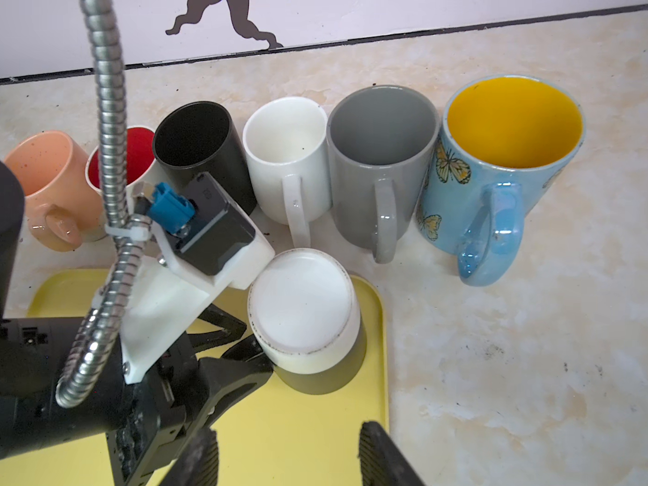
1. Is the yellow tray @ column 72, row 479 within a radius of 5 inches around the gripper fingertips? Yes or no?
No.
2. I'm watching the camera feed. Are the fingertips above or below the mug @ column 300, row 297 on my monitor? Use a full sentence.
In the image, the fingertips are below the mug @ column 300, row 297.
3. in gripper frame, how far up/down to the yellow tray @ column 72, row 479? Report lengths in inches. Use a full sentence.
The gripper should go 7.6 inches down.
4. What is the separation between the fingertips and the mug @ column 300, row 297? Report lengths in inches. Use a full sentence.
The mug sits 4.1 inches from the gripper's fingertips.
